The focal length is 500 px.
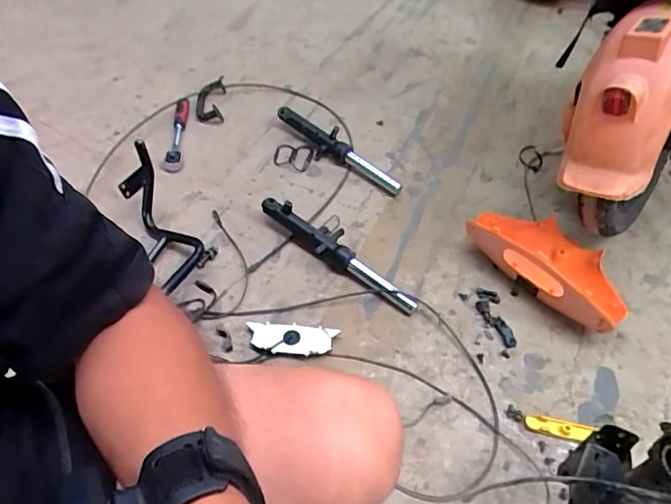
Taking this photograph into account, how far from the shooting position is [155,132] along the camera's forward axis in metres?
1.061

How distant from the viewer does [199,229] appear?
0.926m

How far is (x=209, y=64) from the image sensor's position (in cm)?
119.4

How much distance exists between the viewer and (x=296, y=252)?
3.000 feet

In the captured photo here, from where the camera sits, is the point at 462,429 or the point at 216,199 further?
the point at 216,199

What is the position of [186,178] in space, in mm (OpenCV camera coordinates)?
(-297, -146, 1004)

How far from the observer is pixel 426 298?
874mm

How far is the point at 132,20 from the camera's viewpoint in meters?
1.323

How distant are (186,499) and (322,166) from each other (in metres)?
0.842

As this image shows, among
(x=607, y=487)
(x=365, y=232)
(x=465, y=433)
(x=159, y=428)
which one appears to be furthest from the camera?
(x=365, y=232)

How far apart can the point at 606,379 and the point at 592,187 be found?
309 mm

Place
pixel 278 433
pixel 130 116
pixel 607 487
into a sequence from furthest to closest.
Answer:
1. pixel 130 116
2. pixel 607 487
3. pixel 278 433

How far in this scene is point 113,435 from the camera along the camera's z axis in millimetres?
273

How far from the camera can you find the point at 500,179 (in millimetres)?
1044

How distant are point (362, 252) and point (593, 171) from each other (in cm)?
39.6

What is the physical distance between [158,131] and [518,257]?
762 millimetres

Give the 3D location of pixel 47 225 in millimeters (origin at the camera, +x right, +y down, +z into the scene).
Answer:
(-149, -14, 261)

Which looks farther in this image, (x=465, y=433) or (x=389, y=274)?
(x=389, y=274)

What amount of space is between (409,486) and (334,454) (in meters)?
0.456

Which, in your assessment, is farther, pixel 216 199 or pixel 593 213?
pixel 216 199

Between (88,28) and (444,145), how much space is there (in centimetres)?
101.2

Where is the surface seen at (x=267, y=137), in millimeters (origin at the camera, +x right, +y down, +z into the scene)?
(-139, -235, 1030)

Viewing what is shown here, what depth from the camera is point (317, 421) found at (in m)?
0.315
